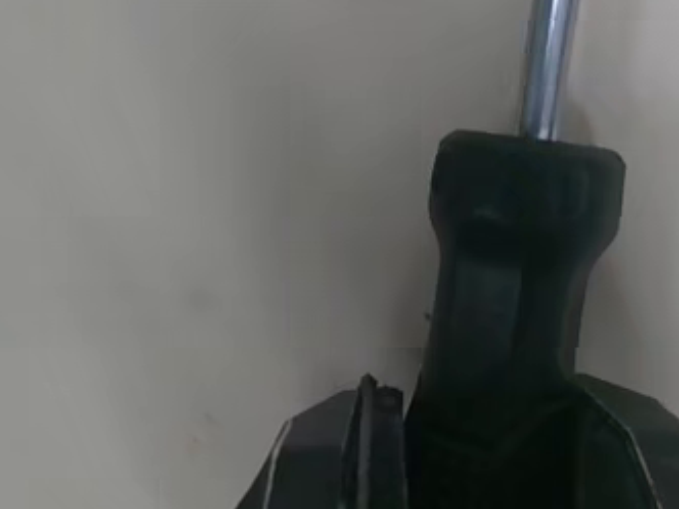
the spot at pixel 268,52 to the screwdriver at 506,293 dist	0.038 meters
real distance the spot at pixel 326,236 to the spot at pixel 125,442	0.041 meters
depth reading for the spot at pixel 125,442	0.110 meters
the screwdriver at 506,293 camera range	0.080 meters
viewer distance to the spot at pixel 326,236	0.095 meters
